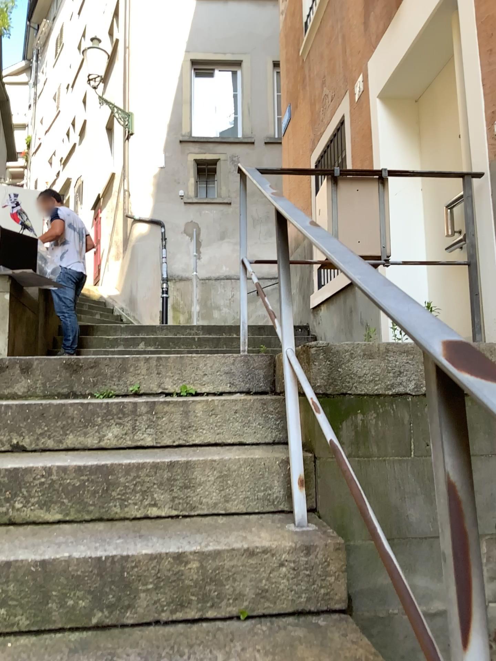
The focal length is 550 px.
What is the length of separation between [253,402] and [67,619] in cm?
99

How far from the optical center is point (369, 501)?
173 cm

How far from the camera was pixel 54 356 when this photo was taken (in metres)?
2.32

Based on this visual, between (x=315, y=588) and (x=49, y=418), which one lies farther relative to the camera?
(x=49, y=418)

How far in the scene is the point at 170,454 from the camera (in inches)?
68.1

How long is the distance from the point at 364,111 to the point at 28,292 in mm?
2897

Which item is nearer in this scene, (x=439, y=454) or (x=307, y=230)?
(x=439, y=454)

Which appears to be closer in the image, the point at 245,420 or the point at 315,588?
the point at 315,588

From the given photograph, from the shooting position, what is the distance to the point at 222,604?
1317 mm

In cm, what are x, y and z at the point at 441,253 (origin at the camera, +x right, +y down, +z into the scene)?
(129, -50, 368)

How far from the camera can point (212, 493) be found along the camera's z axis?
5.35 ft

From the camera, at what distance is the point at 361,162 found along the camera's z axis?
428 cm

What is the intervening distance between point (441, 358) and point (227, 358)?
1.83 metres

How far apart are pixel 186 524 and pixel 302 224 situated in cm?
87

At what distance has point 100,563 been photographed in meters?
1.28

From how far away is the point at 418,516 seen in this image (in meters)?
1.65

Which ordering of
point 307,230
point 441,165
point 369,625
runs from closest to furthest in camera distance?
point 307,230
point 369,625
point 441,165

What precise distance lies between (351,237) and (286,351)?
1.28 m

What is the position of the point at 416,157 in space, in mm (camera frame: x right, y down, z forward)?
(1247, -1279, 4117)

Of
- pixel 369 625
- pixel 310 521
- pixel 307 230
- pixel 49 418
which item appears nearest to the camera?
pixel 307 230

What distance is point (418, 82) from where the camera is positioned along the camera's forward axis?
4.03m

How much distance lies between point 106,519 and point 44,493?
20 centimetres

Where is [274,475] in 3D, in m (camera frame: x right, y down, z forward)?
(0.08, 0.45, 1.68)
